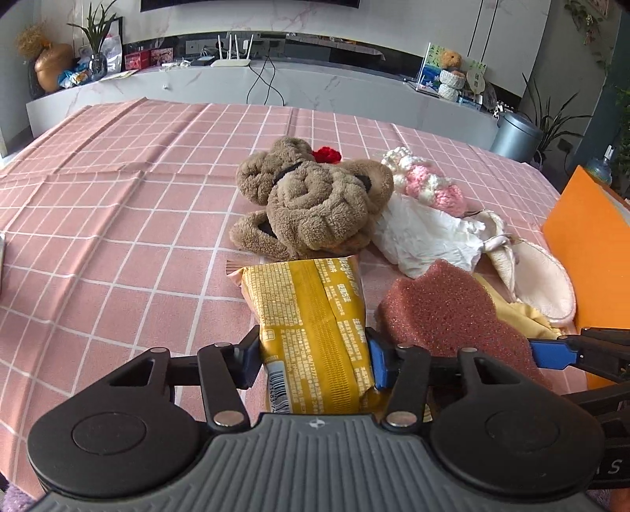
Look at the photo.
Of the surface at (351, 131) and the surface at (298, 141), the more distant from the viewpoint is the surface at (351, 131).
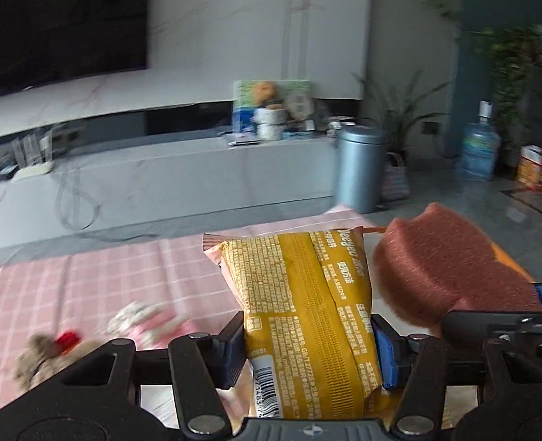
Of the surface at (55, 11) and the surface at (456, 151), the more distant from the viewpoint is the surface at (456, 151).
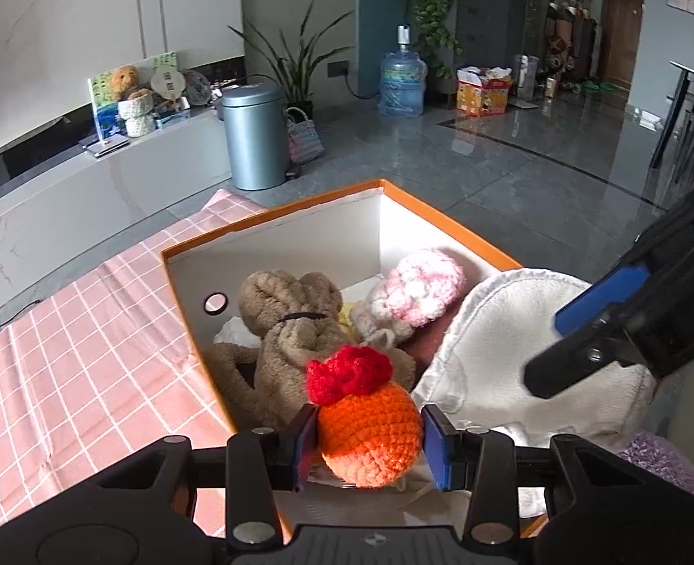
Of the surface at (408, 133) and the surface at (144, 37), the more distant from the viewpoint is the surface at (408, 133).
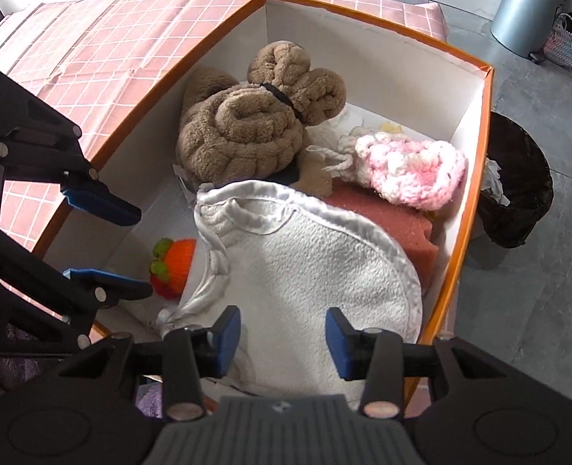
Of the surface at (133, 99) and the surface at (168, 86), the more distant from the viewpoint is the surface at (133, 99).
